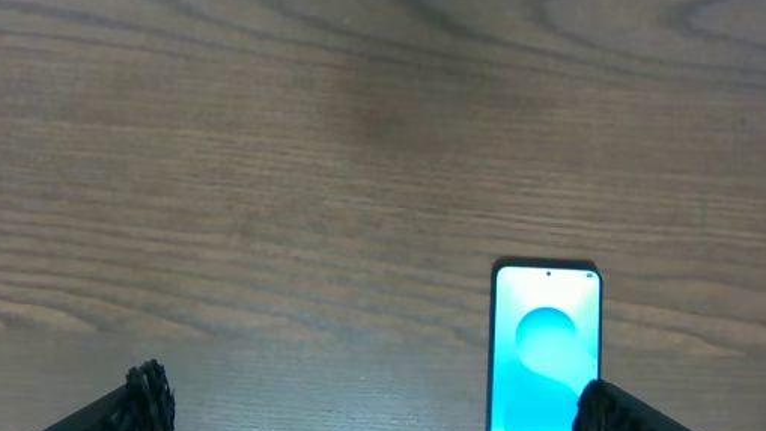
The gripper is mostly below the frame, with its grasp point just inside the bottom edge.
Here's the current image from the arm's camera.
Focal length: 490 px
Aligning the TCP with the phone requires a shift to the right.
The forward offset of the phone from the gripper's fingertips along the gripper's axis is 21.2 centimetres.
